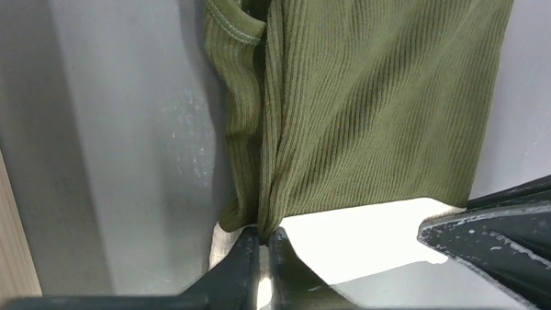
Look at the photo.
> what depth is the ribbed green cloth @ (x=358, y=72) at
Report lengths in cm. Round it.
15 cm
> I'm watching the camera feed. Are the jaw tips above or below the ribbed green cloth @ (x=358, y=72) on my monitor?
below
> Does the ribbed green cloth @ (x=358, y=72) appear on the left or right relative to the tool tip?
right
